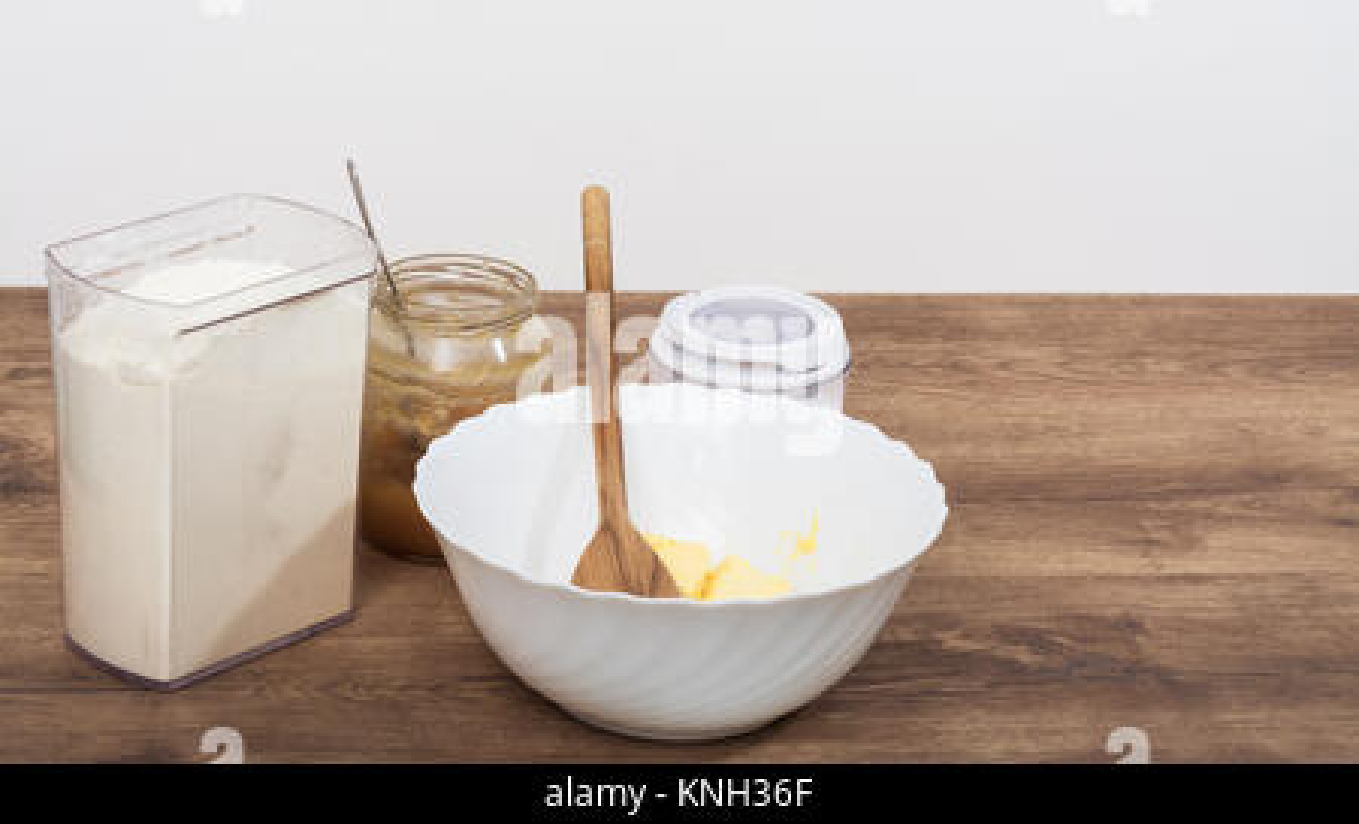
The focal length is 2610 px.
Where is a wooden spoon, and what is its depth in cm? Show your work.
Location: (614, 523)
Edge pixels: (590, 188), (623, 590)
Size in pixels = sqrt((623 - 590)**2 + (590 - 188)**2) = 403 px
Physical size ~ 18.7 cm
Distance from the camera = focal length * physical size / size in pixels = 2610 * 18.7 / 403 = 121.1 cm
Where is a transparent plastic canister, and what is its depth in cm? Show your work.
Location: (206, 433)
Edge pixels: (176, 686), (231, 197)
Size in pixels = sqrt((231 - 176)**2 + (686 - 197)**2) = 492 px
Physical size ~ 22.3 cm
Distance from the camera = focal length * physical size / size in pixels = 2610 * 22.3 / 492 = 118.3 cm
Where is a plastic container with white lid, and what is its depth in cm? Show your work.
Location: (753, 342)
Edge pixels: (653, 333), (847, 354)
Size in pixels = sqrt((847 - 653)**2 + (354 - 333)**2) = 195 px
Physical size ~ 10.0 cm
Distance from the camera = focal length * physical size / size in pixels = 2610 * 10.0 / 195 = 133.8 cm
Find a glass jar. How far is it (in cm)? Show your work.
Location: (439, 375)
Edge pixels: (369, 541), (487, 258)
Size in pixels = sqrt((487 - 369)**2 + (541 - 258)**2) = 307 px
Physical size ~ 15.1 cm
Distance from the camera = focal length * physical size / size in pixels = 2610 * 15.1 / 307 = 128.4 cm
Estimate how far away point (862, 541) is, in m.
1.25
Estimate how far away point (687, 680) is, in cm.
112.5
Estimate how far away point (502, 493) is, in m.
1.26
